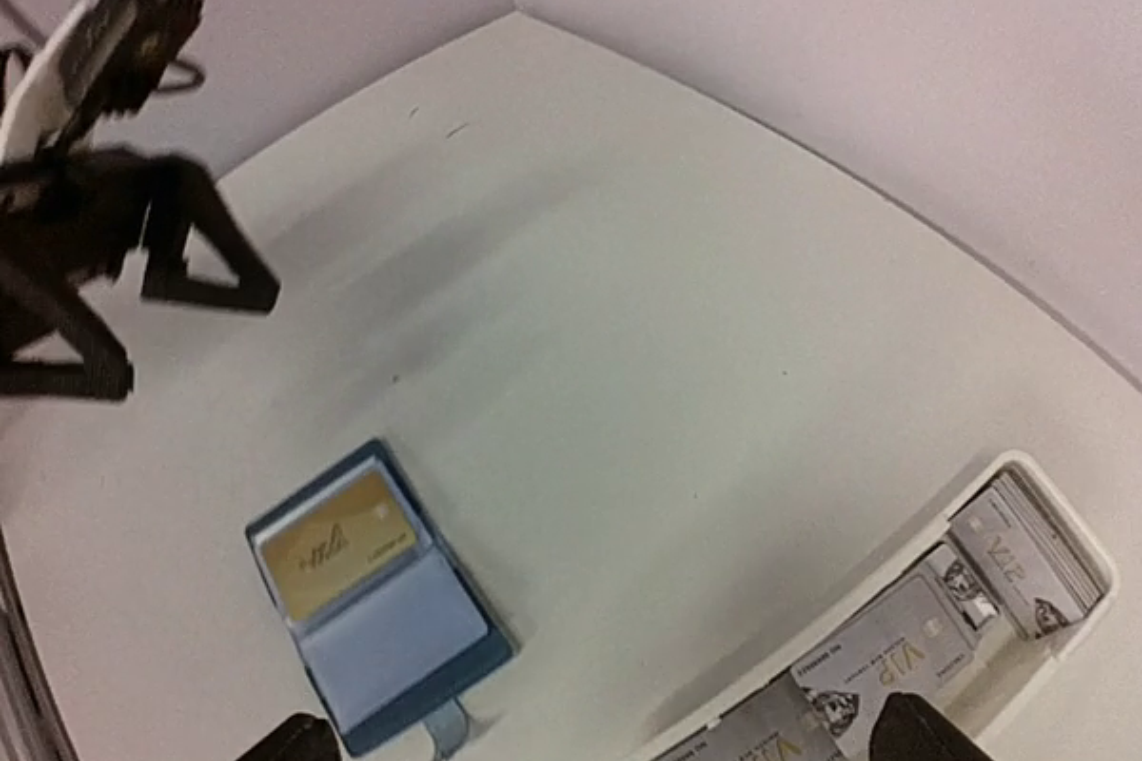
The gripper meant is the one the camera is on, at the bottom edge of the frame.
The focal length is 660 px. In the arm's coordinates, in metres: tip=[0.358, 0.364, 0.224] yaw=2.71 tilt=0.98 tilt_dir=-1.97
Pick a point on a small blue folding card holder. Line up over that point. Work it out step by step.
Small blue folding card holder: pixel (387, 621)
Going straight down, the gripper lands at: (618, 758)
Offset right in the image ≈ -0.118 m
Offset up in the image ≈ 0.069 m
Image right, in the arm's axes = (cos(yaw), sin(yaw)) = (cos(2.71), sin(2.71)) = (-0.908, 0.418)
Image up, in the arm's axes = (-sin(yaw), cos(yaw)) = (-0.418, -0.908)
Move = offset right × image right + offset up × image up = -0.118 × (-0.908, 0.418) + 0.069 × (-0.418, -0.908) = (0.078, -0.112) m
Target = tip + move = (0.358, 0.364) + (0.078, -0.112) = (0.436, 0.252) m
Distance to move = √(0.078² + (-0.112)²) = 0.136 m
Already lined up (within 0.02 m)? 0.136 ≥ 0.02, so no
